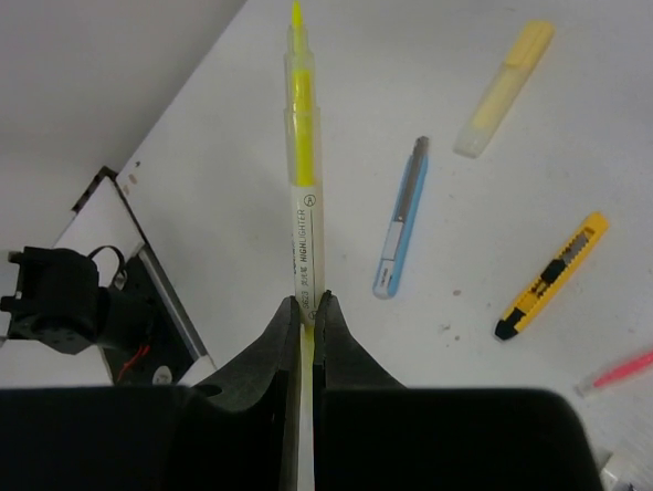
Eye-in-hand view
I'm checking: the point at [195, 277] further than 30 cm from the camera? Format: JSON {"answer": true}
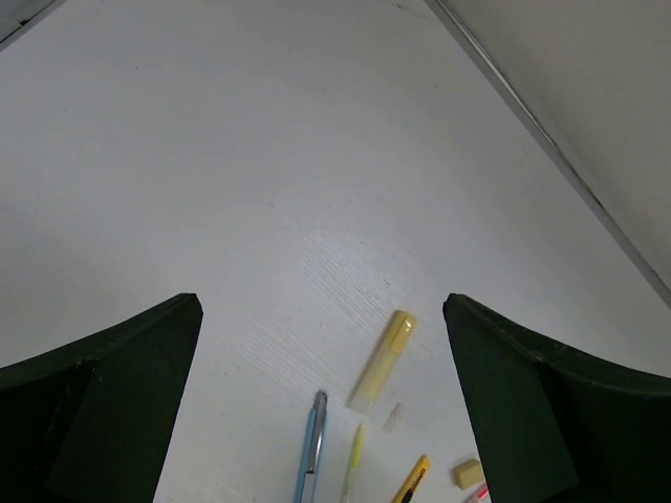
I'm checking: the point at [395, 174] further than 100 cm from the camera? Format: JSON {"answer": false}
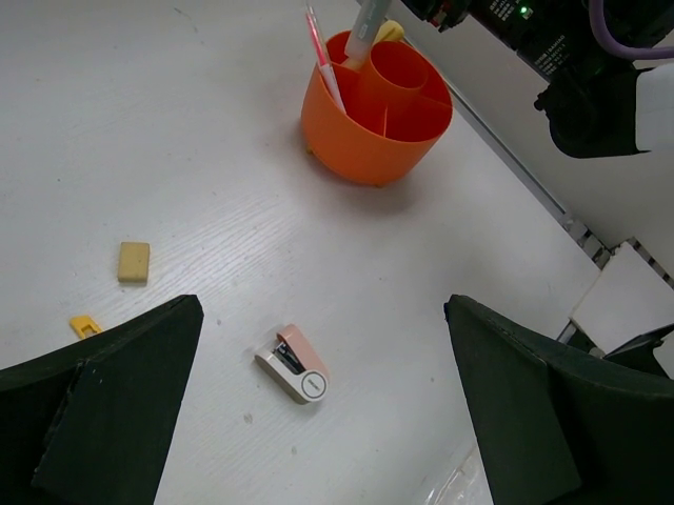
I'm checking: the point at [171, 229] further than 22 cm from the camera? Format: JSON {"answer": true}
